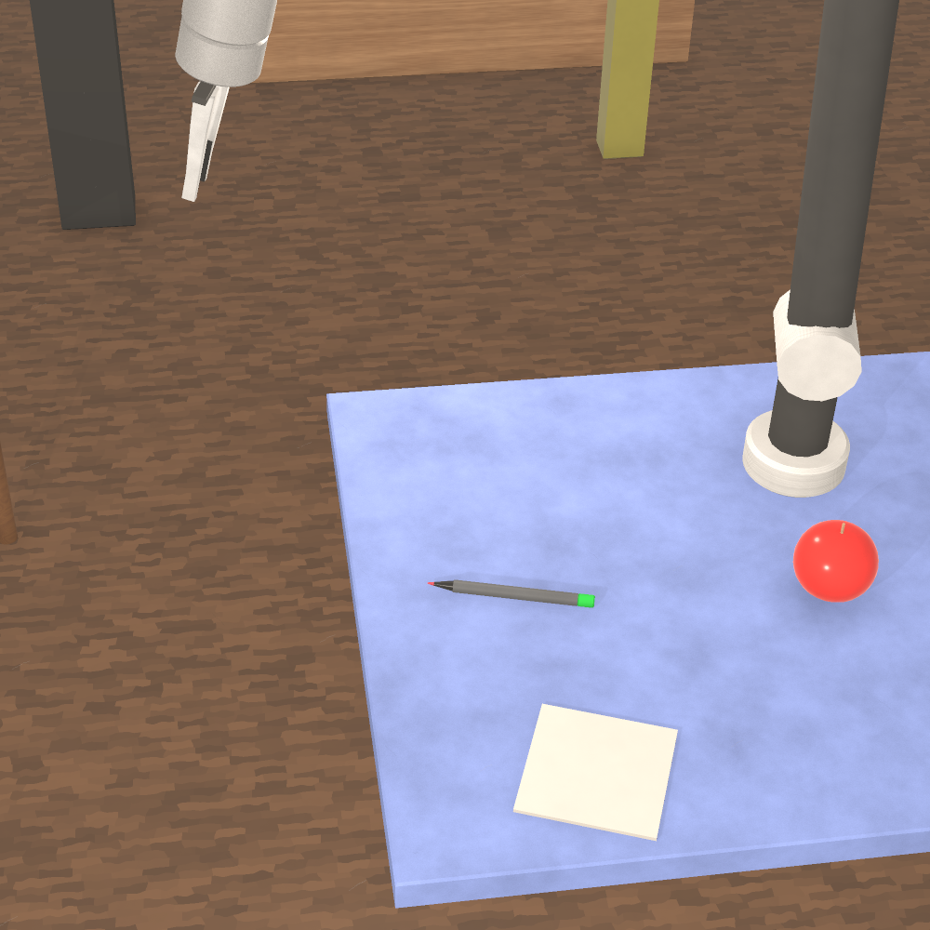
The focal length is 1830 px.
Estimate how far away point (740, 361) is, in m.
2.856
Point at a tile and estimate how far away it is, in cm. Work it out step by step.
Pixel: (597, 772)
Edges: (527, 757), (666, 785)
Span in pixels = sqrt((666 - 527)^2 + (785 - 757)^2) = 142 px
Real span: about 10.8 cm
Distance = focal length * real span / span in pixels = 1830 * 10.8 / 142 = 139.2 cm
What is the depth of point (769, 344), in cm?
289.0
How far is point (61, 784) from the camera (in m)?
2.192
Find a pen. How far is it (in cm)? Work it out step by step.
Pixel: (517, 592)
Edges: (428, 583), (593, 601)
Span in pixels = sqrt((593 - 428)^2 + (601 - 583)^2) = 166 px
Real span: about 14.1 cm
Distance = focal length * real span / span in pixels = 1830 * 14.1 / 166 = 155.4 cm
